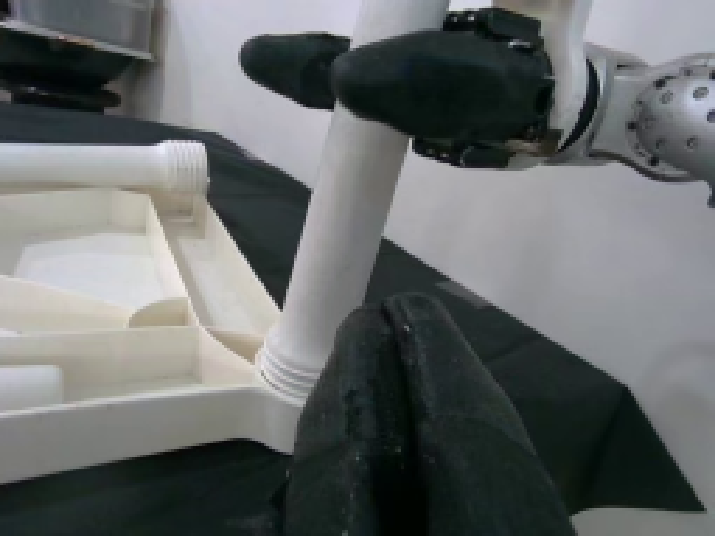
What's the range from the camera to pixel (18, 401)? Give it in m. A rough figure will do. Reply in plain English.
The camera is 0.17 m from pixel (18, 401).

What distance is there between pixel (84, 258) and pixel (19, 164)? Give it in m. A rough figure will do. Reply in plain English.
It comes to 0.10 m.

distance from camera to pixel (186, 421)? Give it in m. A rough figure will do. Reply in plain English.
0.18 m or so.

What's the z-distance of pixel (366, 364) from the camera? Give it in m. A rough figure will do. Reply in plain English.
Estimated at 0.07 m.

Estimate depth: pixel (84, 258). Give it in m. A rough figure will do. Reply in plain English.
Its depth is about 0.30 m.

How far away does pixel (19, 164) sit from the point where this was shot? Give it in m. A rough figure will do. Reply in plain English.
0.33 m.

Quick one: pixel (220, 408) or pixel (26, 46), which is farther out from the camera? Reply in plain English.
Pixel (26, 46) is more distant.

